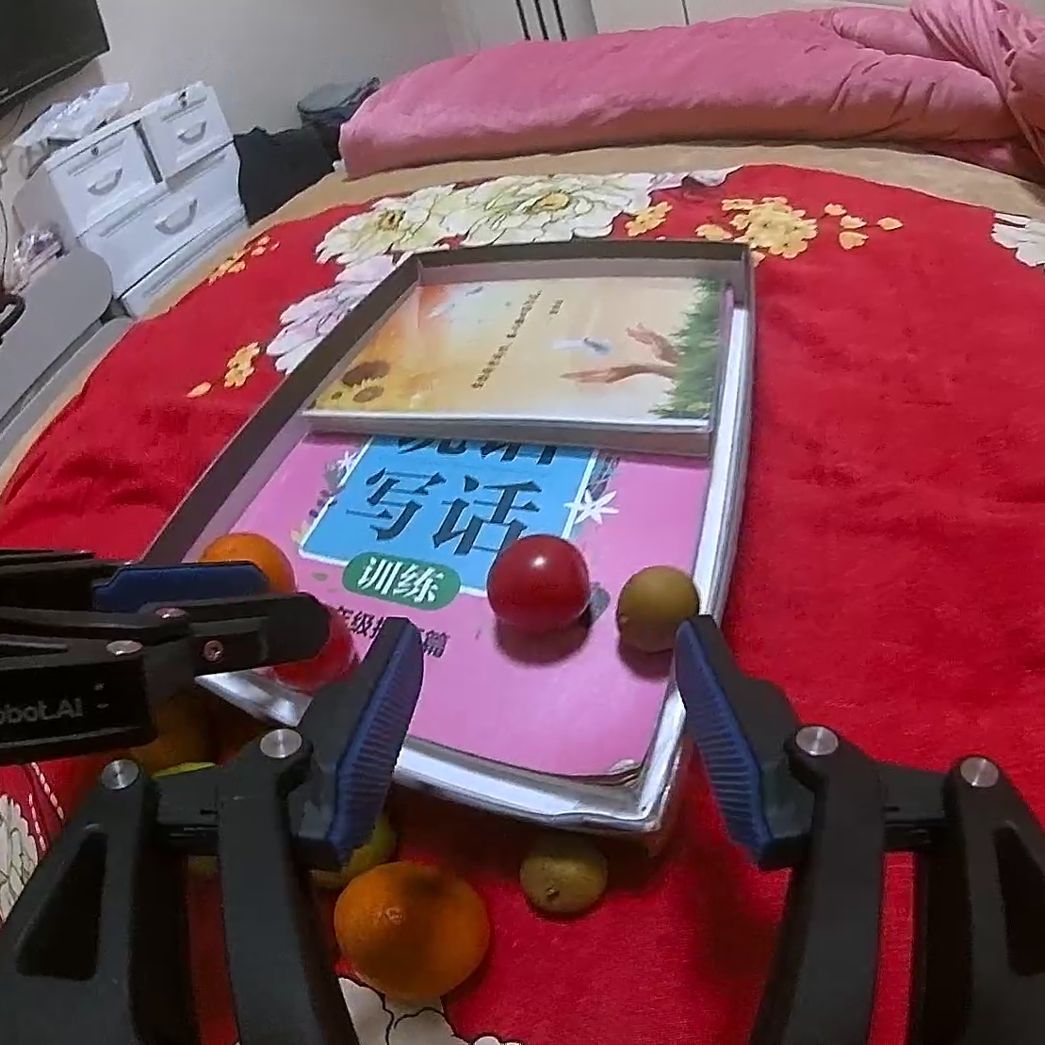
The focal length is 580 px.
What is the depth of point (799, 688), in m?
0.152
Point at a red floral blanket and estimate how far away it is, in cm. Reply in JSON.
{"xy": [1018, 541], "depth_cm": 15.9}
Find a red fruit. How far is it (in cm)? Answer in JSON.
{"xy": [536, 583], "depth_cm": 17.1}
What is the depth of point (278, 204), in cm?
138.3
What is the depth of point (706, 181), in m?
0.413
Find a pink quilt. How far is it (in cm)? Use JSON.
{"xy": [504, 103], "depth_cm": 63.2}
